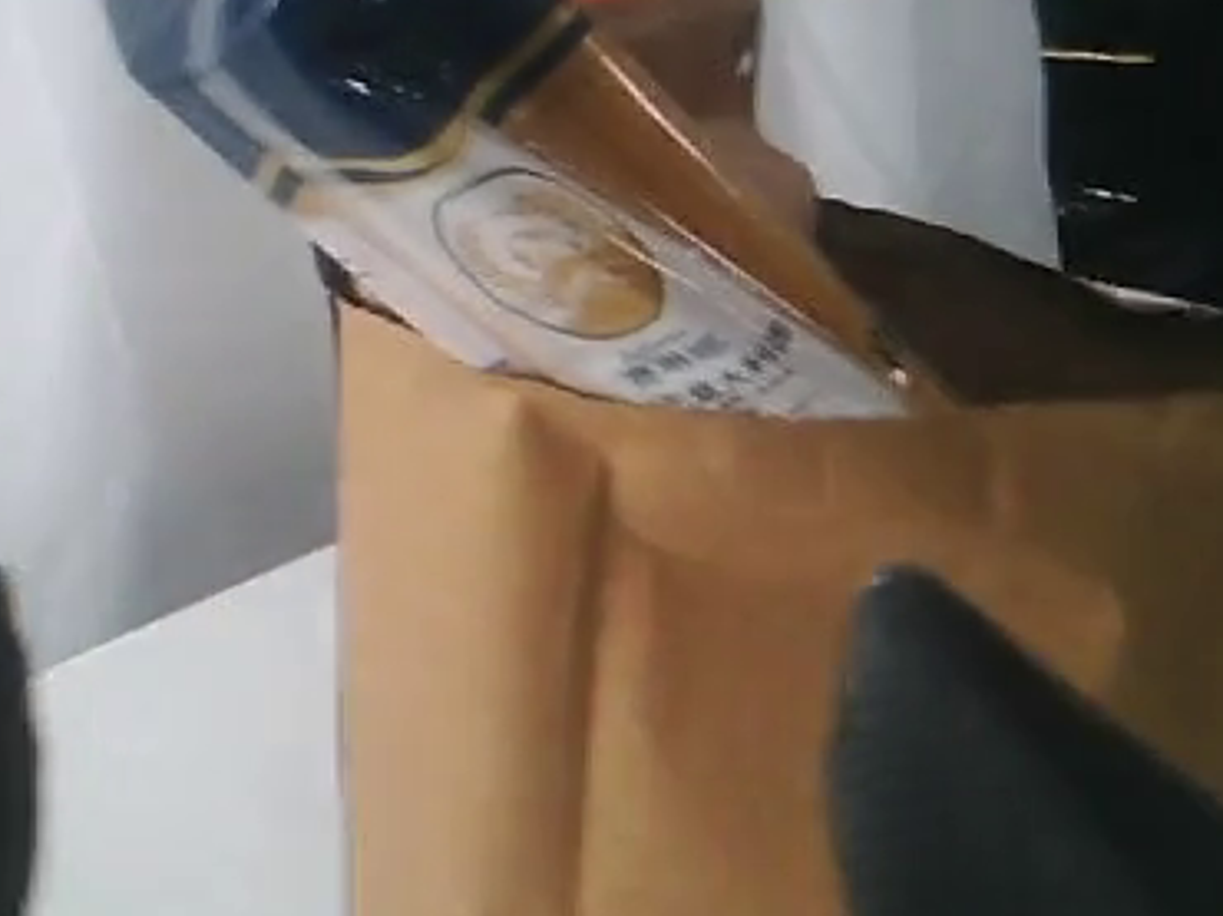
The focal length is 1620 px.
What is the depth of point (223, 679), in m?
0.759
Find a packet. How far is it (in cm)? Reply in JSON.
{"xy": [345, 24], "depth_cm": 24.3}
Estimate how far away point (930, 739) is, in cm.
9.8
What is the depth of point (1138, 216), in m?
2.982
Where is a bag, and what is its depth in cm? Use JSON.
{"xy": [596, 593], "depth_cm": 30.4}
